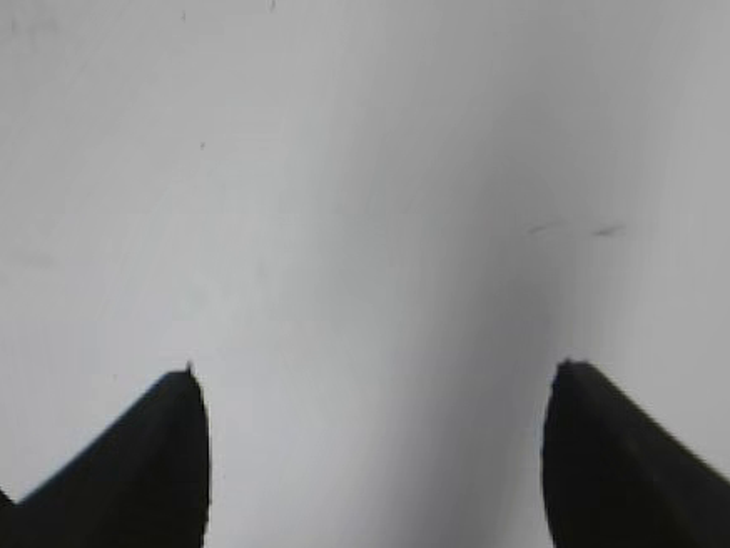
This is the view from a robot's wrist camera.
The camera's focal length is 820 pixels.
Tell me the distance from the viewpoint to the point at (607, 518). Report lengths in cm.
10 centimetres

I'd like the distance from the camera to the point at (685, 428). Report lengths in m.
0.37 metres

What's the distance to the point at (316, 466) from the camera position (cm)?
37 centimetres

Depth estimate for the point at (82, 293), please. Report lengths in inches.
14 inches

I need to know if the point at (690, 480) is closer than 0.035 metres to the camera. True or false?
False

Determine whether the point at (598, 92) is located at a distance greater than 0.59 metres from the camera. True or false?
False

